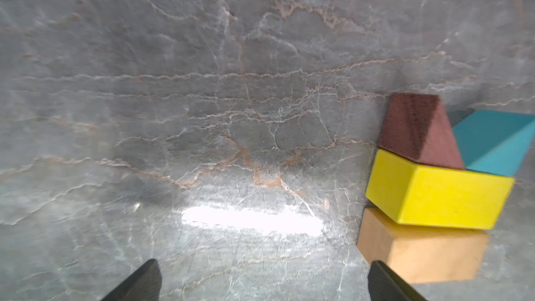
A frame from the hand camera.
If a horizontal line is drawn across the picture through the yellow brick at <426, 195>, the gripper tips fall below it.
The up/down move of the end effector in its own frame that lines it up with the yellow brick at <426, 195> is 2 cm up.
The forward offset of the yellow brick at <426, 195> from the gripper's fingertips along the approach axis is 2 cm.
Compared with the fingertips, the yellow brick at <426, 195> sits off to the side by 8 cm right.
